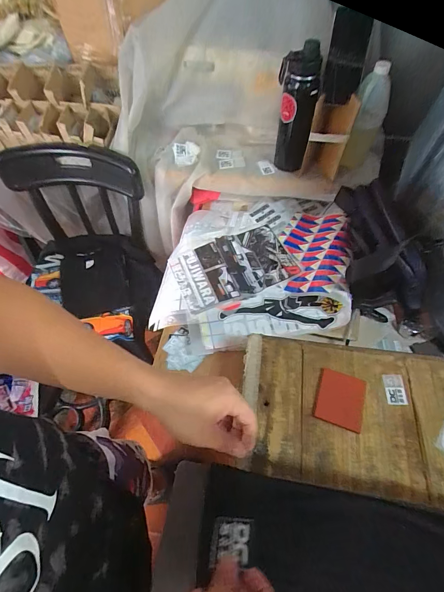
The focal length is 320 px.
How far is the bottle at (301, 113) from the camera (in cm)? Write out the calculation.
Edges: (306, 40), (296, 171)
True span ≈ 31.2 cm
Apparent span = sqrt((306 - 296)^2 + (171 - 40)^2) = 131 px
Distance from the camera = focal length * true span / apparent span = 320 * 31.2 / 131 = 76.2 cm
